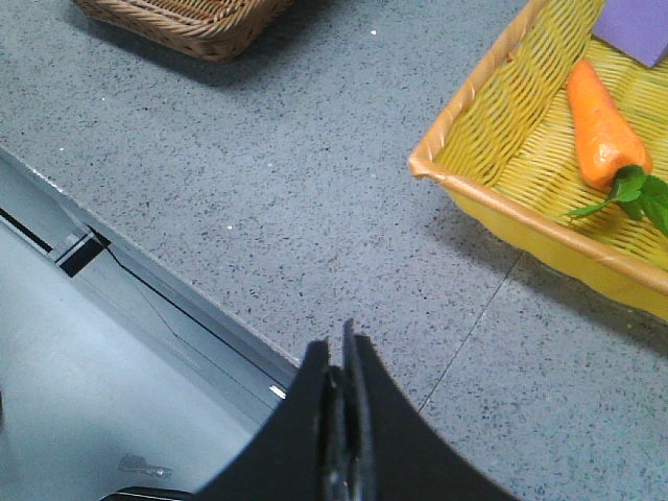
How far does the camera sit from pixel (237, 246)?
~36.0 centimeters
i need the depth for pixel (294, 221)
~36.9 centimeters
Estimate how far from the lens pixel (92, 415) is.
~116.7 centimeters
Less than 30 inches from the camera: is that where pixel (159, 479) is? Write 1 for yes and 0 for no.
0
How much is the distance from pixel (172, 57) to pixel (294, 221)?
~21.6 centimeters
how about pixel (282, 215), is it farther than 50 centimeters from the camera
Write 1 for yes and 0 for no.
0
